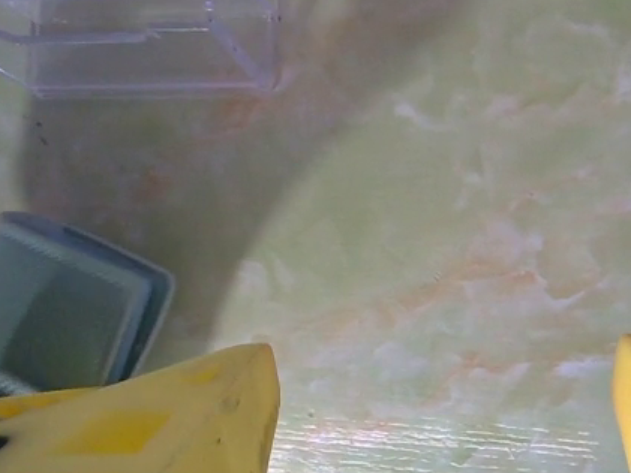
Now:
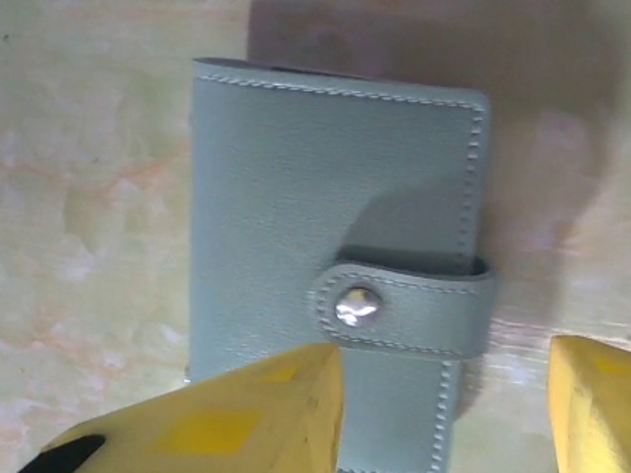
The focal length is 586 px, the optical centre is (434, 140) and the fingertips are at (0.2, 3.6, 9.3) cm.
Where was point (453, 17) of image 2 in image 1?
[182, 203]
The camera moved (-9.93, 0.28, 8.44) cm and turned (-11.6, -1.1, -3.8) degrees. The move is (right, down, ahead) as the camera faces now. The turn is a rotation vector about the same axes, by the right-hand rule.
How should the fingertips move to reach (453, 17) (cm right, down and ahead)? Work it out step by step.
In image 1: (182, 203)
Lens distortion: small
With the camera's turn undone = (182, 203) rotated by (11.6, 1.1, 3.8) degrees = (195, 68)
Shift in x = 195 - 453 = -258 px
Pixels from centre = 195 - 434 = -239 px
Depth = (focal length * move right - pixels from centre * move ahead) / shift = (586 * (-9.93) - (-239) * 8.44) / (-258) = (-5818.98 - (-2017.16)) / (-258) = -3801.82 / (-258) = 14.7 cm
Right of the camera = (x - centre x) * depth / focal length = (453 - 434) * 14.7 / 586 = 0.5 cm
Down from the camera = (y - centre y) * depth / focal length = (17 - 140) * 14.7 / 586 = -3.1 cm
Offset = (right, down, depth) - fingertips = (0.5, -3.1, 14.7) - (0.2, 3.6, 9.3) = (0.3, -6.7, 5.4) cm
Between the fingers? no
